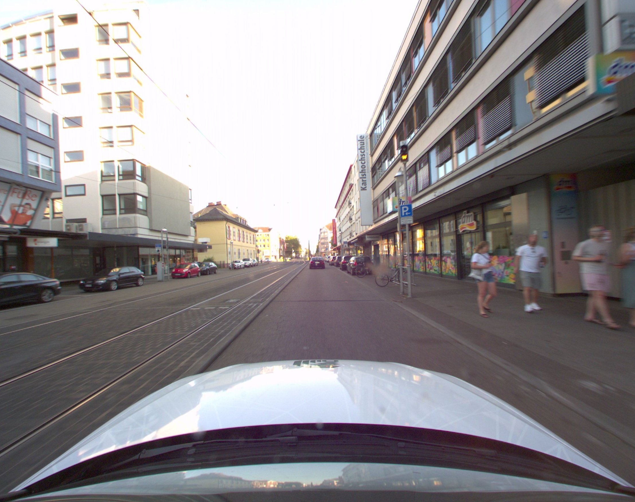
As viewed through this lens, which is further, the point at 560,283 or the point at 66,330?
the point at 560,283

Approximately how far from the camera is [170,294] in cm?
1250

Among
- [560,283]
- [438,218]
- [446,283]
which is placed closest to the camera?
[560,283]

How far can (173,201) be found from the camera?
32.2 meters

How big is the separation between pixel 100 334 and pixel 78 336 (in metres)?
0.37

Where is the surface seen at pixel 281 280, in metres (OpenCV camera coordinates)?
(-2.34, 1.87, 17.90)

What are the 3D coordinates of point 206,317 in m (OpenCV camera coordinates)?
(-2.82, 1.67, 6.95)

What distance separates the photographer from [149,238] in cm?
2785

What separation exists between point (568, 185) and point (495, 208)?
2382 mm

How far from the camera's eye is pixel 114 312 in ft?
27.2

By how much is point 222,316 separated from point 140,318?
225 centimetres

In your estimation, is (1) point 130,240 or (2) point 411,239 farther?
(1) point 130,240

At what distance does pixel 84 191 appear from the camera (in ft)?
84.6

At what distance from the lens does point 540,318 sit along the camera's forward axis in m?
5.92

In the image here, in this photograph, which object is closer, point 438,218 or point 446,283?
point 446,283

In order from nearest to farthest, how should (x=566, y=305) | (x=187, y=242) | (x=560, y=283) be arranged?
(x=566, y=305)
(x=560, y=283)
(x=187, y=242)

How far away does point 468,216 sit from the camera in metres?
11.9

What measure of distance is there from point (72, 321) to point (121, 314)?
1.13m

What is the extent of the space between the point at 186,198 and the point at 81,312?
29.6 metres

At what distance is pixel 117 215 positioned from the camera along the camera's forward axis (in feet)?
84.5

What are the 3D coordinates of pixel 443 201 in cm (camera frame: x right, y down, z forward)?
(521, -202, 1160)

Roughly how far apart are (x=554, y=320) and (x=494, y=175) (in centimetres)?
414

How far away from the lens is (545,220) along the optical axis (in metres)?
8.07
